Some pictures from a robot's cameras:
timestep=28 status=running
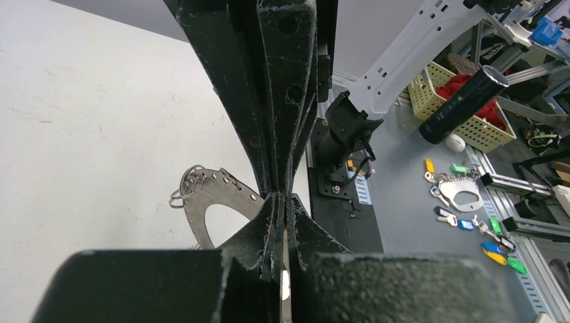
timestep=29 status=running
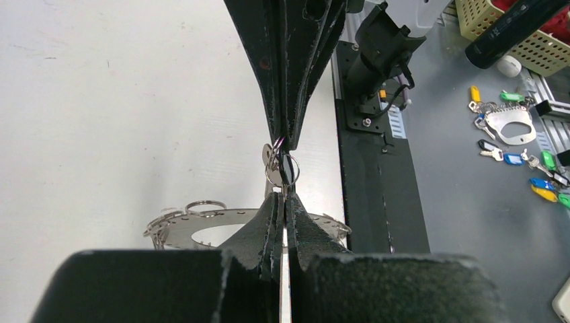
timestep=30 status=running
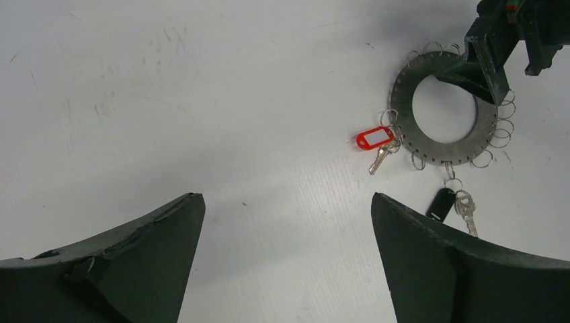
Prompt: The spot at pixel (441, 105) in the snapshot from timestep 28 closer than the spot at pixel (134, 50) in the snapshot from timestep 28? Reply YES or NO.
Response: NO.

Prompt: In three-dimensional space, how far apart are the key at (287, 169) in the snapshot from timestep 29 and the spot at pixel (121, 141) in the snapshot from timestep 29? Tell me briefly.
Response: Straight line: 11.7 inches.

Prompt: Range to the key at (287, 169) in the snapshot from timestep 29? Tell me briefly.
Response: Approximately 6.4 inches.

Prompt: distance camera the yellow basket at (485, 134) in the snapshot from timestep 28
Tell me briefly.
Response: Close to 32.0 inches.

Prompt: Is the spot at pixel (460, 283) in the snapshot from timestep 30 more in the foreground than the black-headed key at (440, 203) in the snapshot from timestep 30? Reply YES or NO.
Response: YES.

